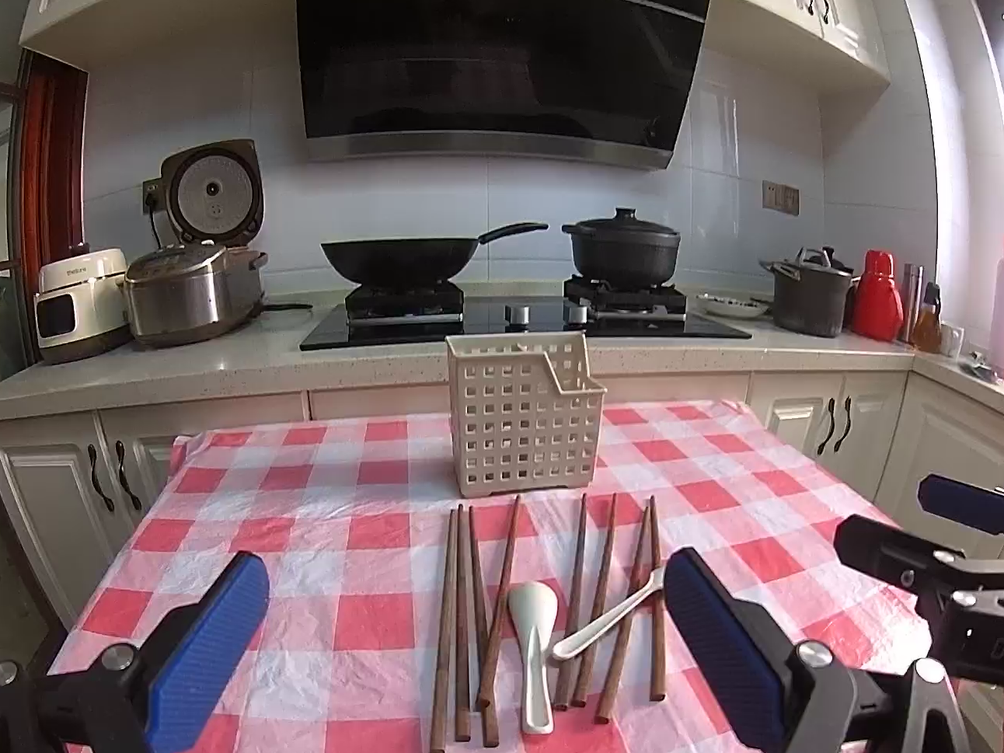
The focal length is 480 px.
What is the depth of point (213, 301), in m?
0.807
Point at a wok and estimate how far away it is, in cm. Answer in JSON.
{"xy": [419, 262], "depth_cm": 80.6}
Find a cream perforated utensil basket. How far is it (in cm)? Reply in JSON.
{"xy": [527, 399], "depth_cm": 44.7}
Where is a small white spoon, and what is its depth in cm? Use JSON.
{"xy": [531, 602], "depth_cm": 31.8}
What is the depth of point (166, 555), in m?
0.375
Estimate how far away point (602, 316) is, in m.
0.888
